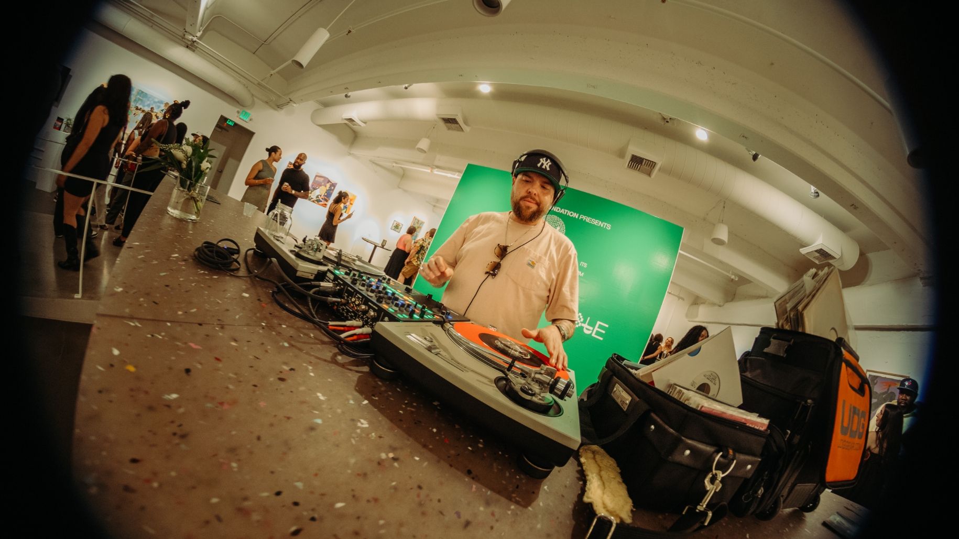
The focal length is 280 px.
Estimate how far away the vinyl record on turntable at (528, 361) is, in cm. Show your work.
Endpoints: (454, 322), (568, 379)
Real span: about 35.7 cm
Span in the image = sqrt((568 - 454)^2 + (379 - 322)^2) = 127 px
Distance from the camera = focal length * real span / span in the image = 280 * 35.7 / 127 = 78.7 cm
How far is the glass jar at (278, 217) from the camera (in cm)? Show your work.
Endpoints: (279, 201), (279, 236)
Real span: about 13.7 cm
Span in the image = 236 - 201 = 35 px
Distance from the camera = focal length * real span / span in the image = 280 * 13.7 / 35 = 109.6 cm
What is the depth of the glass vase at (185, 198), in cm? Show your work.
Endpoints: (200, 183), (187, 221)
Real span: about 17.8 cm
Span in the image = sqrt((200 - 187)^2 + (221 - 183)^2) = 40 px
Distance from the camera = focal length * real span / span in the image = 280 * 17.8 / 40 = 124.6 cm
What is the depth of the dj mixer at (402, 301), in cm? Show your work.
Endpoints: (334, 288), (464, 319)
Real span: about 36.6 cm
Span in the image = sqrt((464 - 334)^2 + (319 - 288)^2) = 134 px
Distance from the camera = focal length * real span / span in the image = 280 * 36.6 / 134 = 76.5 cm
